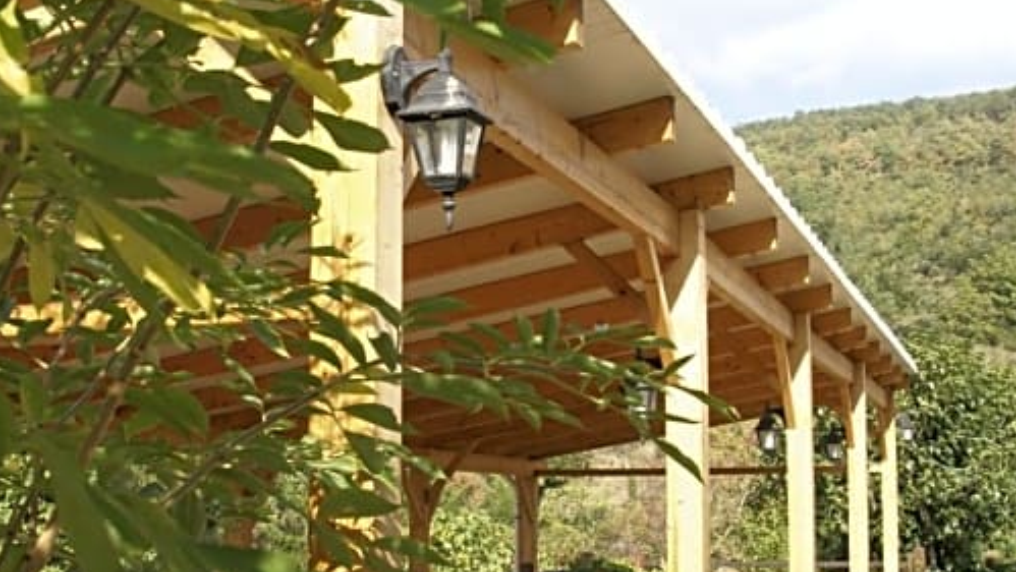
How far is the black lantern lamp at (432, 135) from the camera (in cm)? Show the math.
Endpoints: (396, 46), (464, 191)
Real size ≈ 34.8 cm
Apparent size = √((464 - 396)² + (191 - 46)²) = 160 px
Focal length ≈ 1510 px
Distance = focal length × real size / apparent size = 1510 × 34.8 / 160 = 328.4 cm
